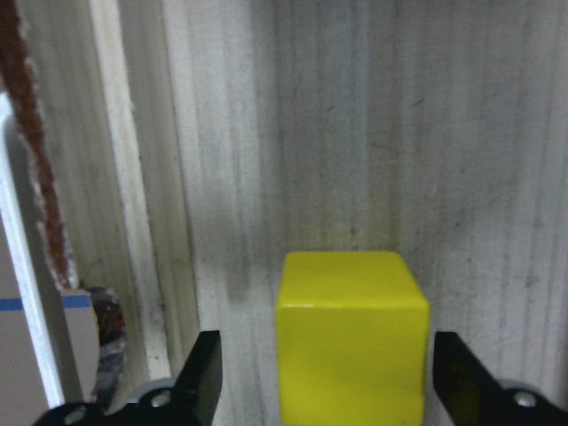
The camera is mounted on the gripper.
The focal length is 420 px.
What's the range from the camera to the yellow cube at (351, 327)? 5.2 in.
